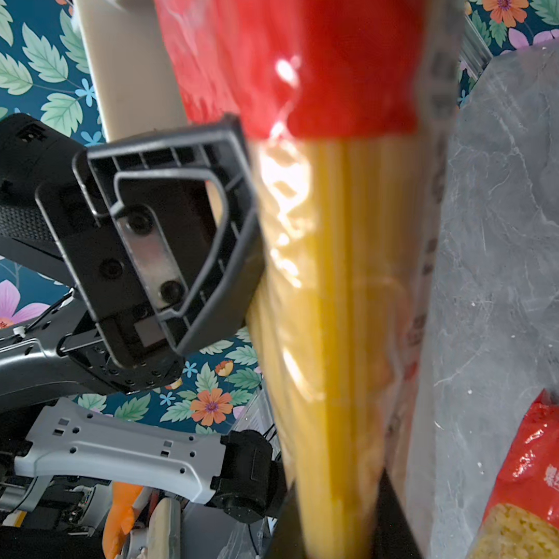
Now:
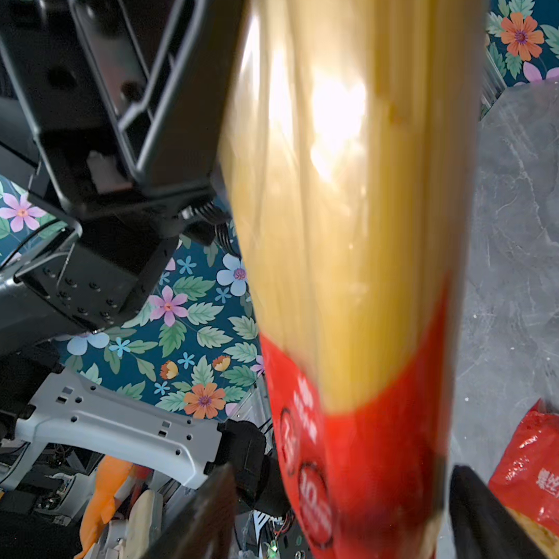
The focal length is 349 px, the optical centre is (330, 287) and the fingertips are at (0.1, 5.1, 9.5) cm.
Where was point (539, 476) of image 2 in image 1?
[546, 473]
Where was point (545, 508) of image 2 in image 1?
[554, 507]
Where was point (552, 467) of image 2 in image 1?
out of view
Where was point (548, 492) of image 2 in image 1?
[556, 490]
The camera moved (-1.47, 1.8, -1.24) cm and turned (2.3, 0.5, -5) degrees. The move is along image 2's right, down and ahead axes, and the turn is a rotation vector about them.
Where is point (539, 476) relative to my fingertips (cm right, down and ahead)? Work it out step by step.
In image 1: (546, 473)
Lens distortion: small
With the camera's turn undone = (546, 473) rotated by (-2.3, -0.5, 5) degrees = (529, 509)
Parallax in y = 509 − 476 = 33 px
Pixels from centre = 509 − 287 = 222 px
Depth = (focal length × move down − pixels from centre × move ahead) ÷ parallax = (349 × 1.8 − 222 × (-1.24)) ÷ 33 = (628.2 − (-275.28)) ÷ 33 = 903.48 ÷ 33 = 27.4 cm
Right of the camera ≈ 16.4 cm
Down from the camera ≈ 14.0 cm
Offset = (right, down, depth) − fingertips = (16.4, 14.0, 27.4) − (0.1, 5.1, 9.5) = (16.3, 8.9, 17.9) cm
If I closed now, would that point be between the fingertips? no
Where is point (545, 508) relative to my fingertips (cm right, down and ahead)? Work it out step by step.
In image 1: (554, 507)
Lens distortion: small
With the camera's turn undone = (554, 507) rotated by (-2.3, -0.5, 5) degrees = (535, 545)
Parallax in y = 545 − 508 = 37 px
Pixels from centre = 545 − 287 = 258 px
Depth = (focal length × move down − pixels from centre × move ahead) ÷ parallax = (349 × 1.8 − 258 × (-1.24)) ÷ 37 = (628.2 − (-319.92)) ÷ 37 = 948.12 ÷ 37 = 25.6 cm
Right of the camera ≈ 15.8 cm
Down from the camera ≈ 15.2 cm
Offset = (right, down, depth) − fingertips = (15.8, 15.2, 25.6) − (0.1, 5.1, 9.5) = (15.7, 10.1, 16.1) cm
If I closed now, would that point be between the fingertips? no
